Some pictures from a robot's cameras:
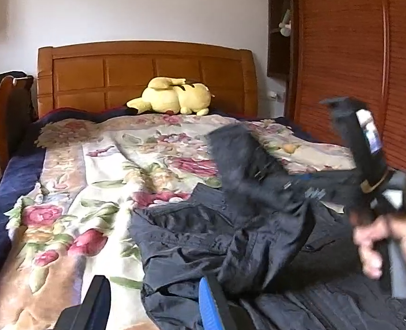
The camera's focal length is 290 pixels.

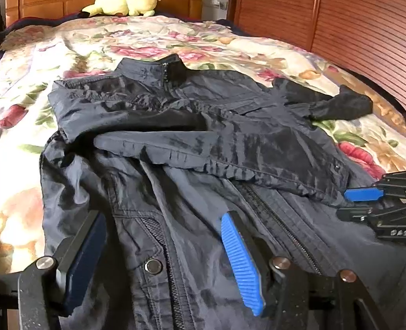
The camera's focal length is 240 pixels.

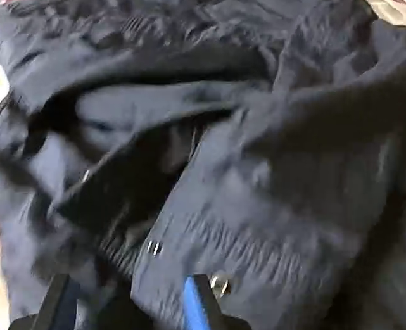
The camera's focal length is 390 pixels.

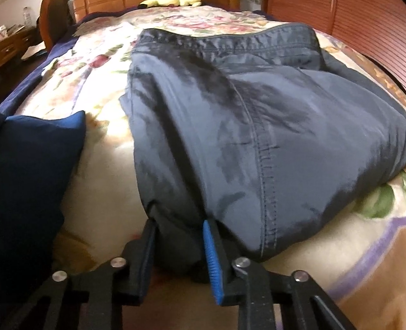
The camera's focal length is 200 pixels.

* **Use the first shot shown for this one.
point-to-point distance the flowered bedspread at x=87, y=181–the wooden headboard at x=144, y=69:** 108.6cm
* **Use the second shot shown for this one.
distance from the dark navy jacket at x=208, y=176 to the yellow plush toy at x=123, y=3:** 135.3cm
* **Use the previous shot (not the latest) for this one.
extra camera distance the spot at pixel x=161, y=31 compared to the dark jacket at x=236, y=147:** 15.1cm
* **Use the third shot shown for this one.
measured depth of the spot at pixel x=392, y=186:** 24.4cm
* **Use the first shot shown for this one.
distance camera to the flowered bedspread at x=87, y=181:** 80.1cm
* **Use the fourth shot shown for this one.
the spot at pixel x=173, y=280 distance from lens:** 10.1cm
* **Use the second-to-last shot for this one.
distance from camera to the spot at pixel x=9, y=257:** 17.9cm
